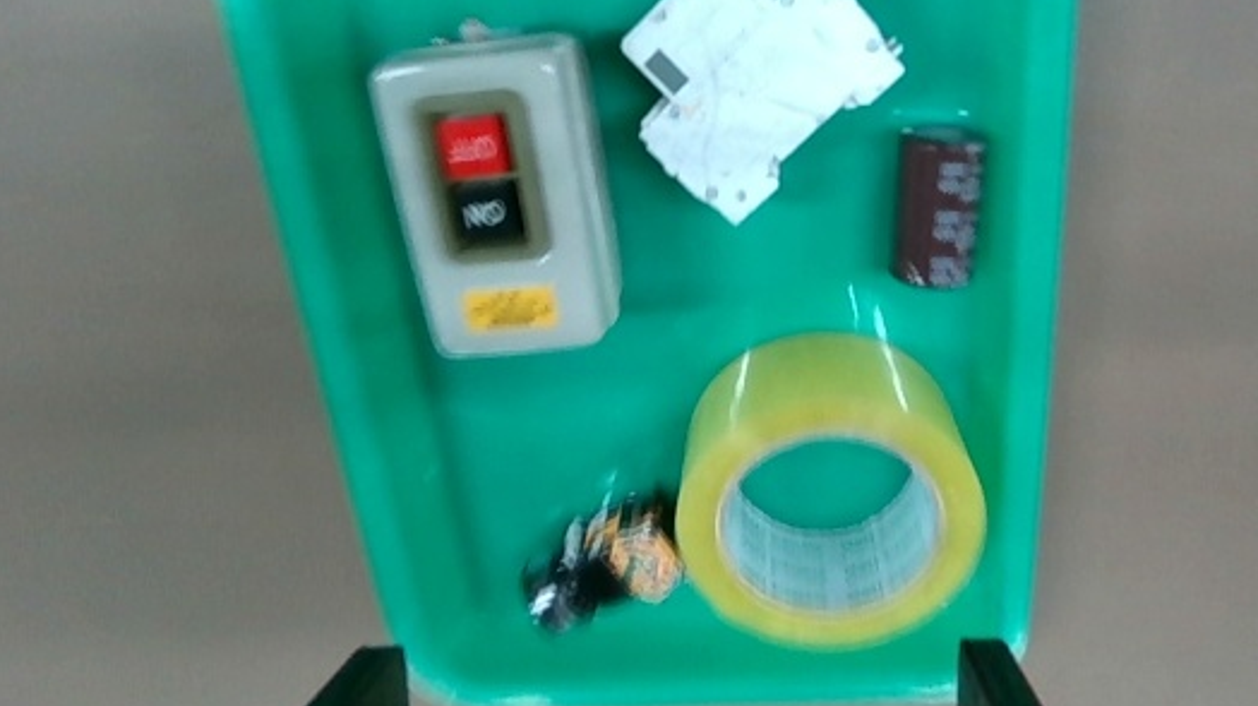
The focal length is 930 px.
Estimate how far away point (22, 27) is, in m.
0.315
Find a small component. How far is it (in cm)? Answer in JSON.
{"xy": [601, 558], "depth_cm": 36.7}
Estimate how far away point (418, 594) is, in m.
0.376
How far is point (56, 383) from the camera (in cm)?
37.2
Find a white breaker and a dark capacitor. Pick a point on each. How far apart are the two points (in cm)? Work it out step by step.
White breaker: pixel (762, 85), depth ~ 28.7 cm
Dark capacitor: pixel (939, 200), depth ~ 30.6 cm
Offset in the image plane ~ 6.7 cm
Depth offset = 30.6 - 28.7 = 1.9 cm
Straight-line distance = sqrt(offset in the image plane**2 + depth offset**2) = sqrt(6.7**2 + 1.9**2) = 7.0 cm
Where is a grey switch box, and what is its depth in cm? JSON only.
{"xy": [488, 190], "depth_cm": 28.4}
